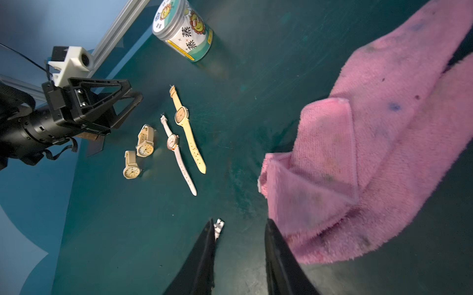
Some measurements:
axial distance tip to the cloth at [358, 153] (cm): 6.6
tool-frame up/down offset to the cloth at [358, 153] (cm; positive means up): 1.0
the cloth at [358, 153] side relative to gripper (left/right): right
